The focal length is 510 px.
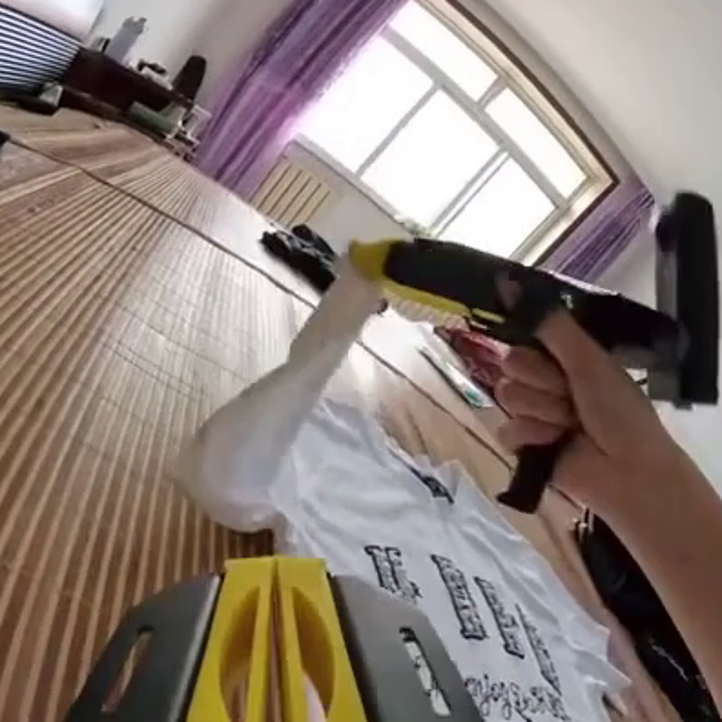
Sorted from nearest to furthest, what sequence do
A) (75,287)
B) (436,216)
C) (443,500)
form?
(75,287), (443,500), (436,216)

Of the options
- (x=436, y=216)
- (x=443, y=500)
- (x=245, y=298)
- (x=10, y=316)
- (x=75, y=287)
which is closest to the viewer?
(x=10, y=316)

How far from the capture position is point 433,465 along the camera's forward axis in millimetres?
1253

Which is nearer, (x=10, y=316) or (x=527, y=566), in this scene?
(x=10, y=316)

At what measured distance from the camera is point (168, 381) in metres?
0.720

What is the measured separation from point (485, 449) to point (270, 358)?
3.513 ft

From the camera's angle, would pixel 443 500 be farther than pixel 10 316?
Yes

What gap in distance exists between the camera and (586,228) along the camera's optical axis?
7334 millimetres

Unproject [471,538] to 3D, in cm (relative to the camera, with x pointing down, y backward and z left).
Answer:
(35.7, -104.4, -24.1)

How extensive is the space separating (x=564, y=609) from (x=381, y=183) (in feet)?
20.877

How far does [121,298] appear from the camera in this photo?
83.3 centimetres

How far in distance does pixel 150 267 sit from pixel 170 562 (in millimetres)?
761

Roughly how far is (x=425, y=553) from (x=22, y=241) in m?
0.857

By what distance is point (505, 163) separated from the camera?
23.354 ft

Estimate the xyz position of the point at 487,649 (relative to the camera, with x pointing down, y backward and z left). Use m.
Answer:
(0.438, -0.728, -0.219)

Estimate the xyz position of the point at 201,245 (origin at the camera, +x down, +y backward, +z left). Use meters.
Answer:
(-0.341, -1.437, 0.426)

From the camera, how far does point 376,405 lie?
1299mm

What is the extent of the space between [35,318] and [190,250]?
0.742 m

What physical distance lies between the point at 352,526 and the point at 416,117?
686.9cm

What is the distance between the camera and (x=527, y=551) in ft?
4.236

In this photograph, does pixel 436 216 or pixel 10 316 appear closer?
pixel 10 316

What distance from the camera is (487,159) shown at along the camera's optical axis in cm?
704.3

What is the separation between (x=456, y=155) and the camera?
6.943 metres
